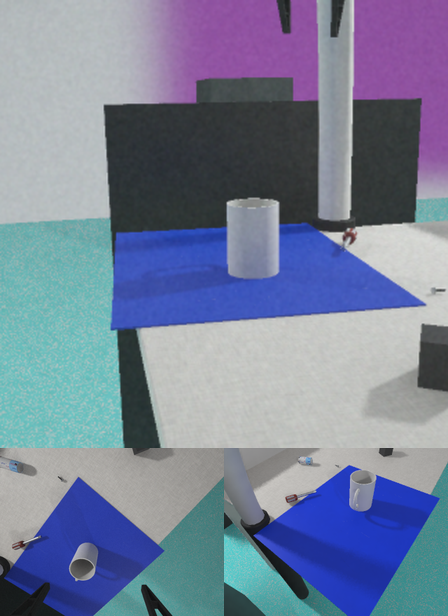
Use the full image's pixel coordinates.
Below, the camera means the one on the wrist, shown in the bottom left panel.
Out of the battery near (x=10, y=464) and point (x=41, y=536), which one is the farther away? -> Looks like point (x=41, y=536).
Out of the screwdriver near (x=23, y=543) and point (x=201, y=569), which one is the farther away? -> Looks like point (x=201, y=569).
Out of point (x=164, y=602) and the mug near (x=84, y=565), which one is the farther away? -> Looks like point (x=164, y=602).
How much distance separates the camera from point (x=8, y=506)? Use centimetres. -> Maybe 45.6 cm.
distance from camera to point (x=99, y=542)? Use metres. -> Roughly 0.507 m from the viewpoint.
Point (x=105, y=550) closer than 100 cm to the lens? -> yes
